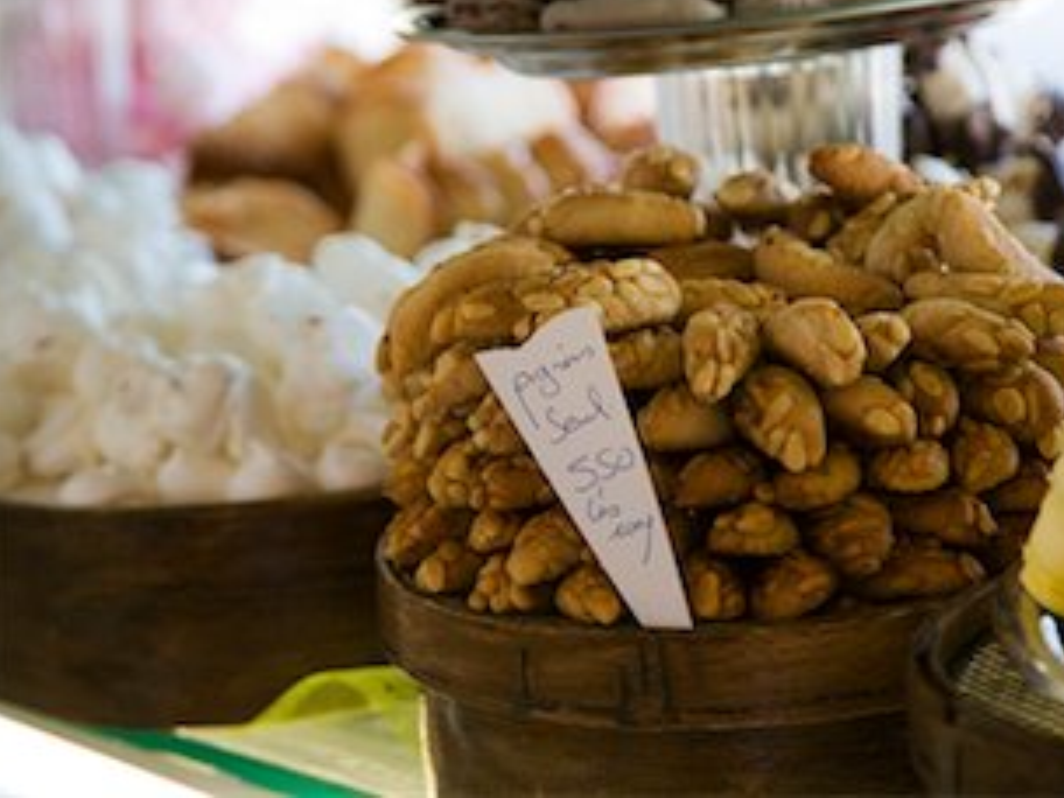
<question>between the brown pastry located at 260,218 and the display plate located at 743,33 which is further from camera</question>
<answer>The brown pastry</answer>
